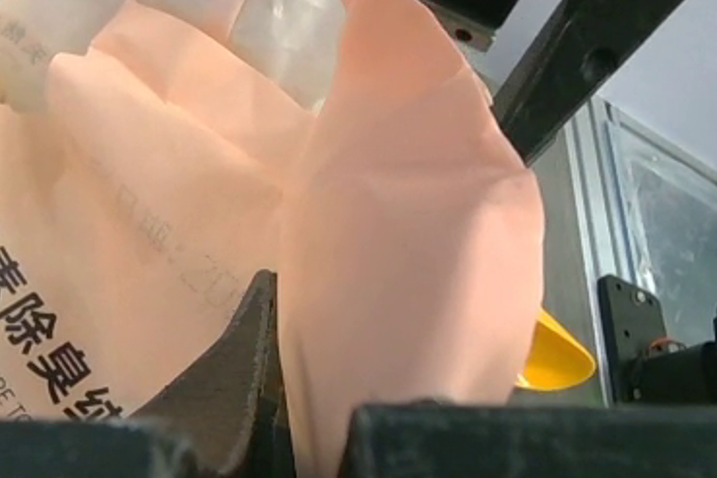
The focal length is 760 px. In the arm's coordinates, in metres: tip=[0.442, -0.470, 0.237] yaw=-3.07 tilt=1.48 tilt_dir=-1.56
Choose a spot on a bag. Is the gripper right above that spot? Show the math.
Bag: at (183, 113)
Spot straight below the gripper: (294, 288)
Offset right in the image ≈ -0.026 m
Offset up in the image ≈ 0.033 m
Image right, in the arm's axes = (cos(yaw), sin(yaw)) = (cos(-3.07), sin(-3.07)) = (-0.997, -0.072)
Image up, in the arm's axes = (-sin(yaw), cos(yaw)) = (0.072, -0.997)
Move = offset right · image right + offset up · image up = -0.026 · (-0.997, -0.072) + 0.033 · (0.072, -0.997) = (0.028, -0.031) m
Target = tip + move = (0.442, -0.470) + (0.028, -0.031) = (0.470, -0.501) m
Distance to move = √(0.028² + (-0.031)²) = 0.042 m
Lined up (within 0.02 m)? 0.042 ≥ 0.02, so no
